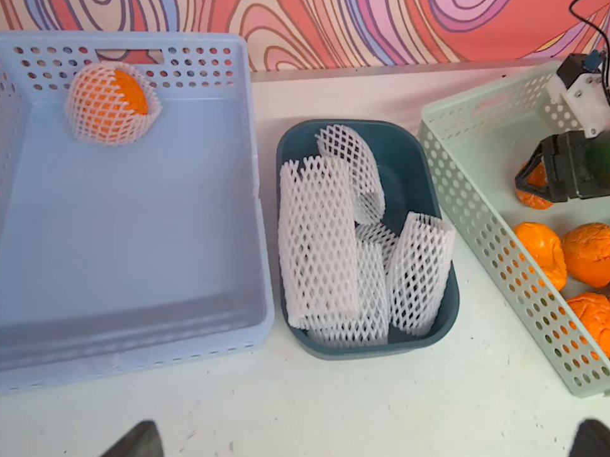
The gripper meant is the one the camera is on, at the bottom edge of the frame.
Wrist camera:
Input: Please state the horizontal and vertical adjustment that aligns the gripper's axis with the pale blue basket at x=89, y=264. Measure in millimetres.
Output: Move the gripper 267 mm to the left and 142 mm down.
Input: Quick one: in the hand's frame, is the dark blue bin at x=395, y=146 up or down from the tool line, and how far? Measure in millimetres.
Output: The gripper's vertical error to the dark blue bin at x=395, y=146, expressed in its own frame, is 78 mm down.
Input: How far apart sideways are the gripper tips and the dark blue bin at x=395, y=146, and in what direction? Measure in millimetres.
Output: Looks like 34 mm to the right.
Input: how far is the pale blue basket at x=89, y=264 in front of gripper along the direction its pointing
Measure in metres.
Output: 0.277 m in the pointing direction.
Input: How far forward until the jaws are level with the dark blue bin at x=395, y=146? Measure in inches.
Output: Approximately 16.3 in.
